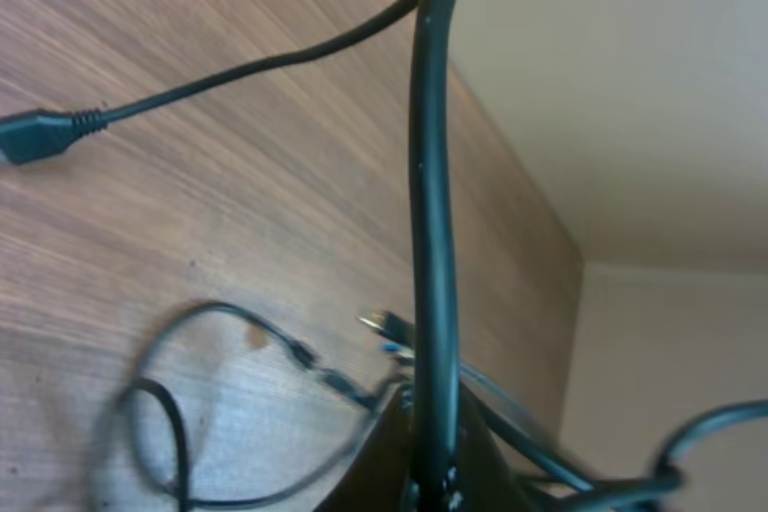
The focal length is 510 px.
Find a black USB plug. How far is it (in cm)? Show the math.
Location: (27, 136)
Opposite edges: (33, 111), (43, 159)
Size in the image = √((43 − 33)² + (159 − 111)²) = 49 px
Physical size ≈ 2.3 cm
Depth = focal length × physical size ÷ size in the image = 510 × 2.3 ÷ 49 = 23.9 cm
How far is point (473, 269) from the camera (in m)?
0.627
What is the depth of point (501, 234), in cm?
68.9
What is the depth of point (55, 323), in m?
0.256
